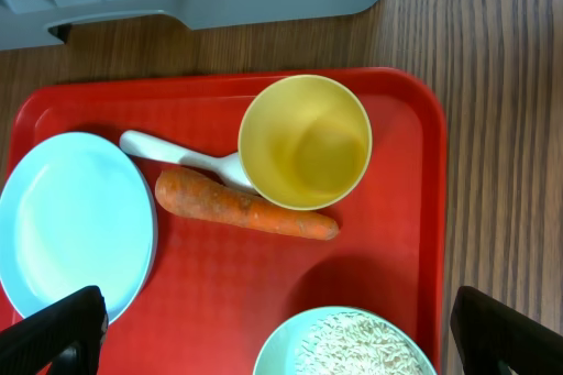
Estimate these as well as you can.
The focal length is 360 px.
<question>which way does the red tray located at (235, 277) need to move to get to the plate located at (75, 227)? left or right?</question>
<answer>left</answer>
<question>The carrot: which way does the plate located at (75, 227) have to move to get there, right or left?</question>
<answer>right</answer>
<question>To get to the carrot, does the red tray located at (235, 277) need to travel up or down in the frame?</question>
<answer>up</answer>
